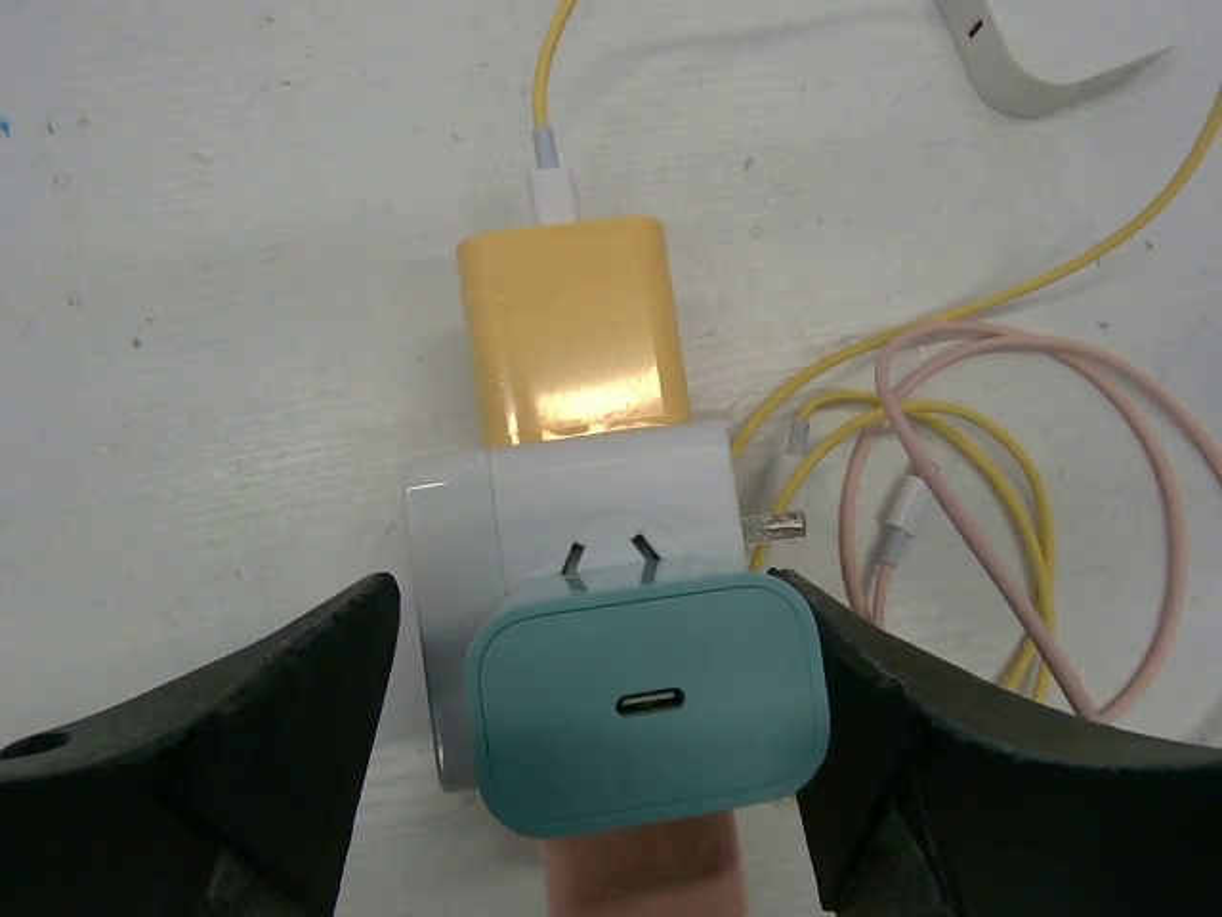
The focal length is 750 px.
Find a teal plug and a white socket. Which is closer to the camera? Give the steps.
Teal plug: at (650, 707), depth ≈ 8.6 cm
White socket: at (545, 497), depth ≈ 12.5 cm
Compare the depths: 8.6 < 12.5
Answer: teal plug
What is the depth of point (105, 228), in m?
0.184
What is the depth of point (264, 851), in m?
0.091
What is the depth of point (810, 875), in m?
0.185
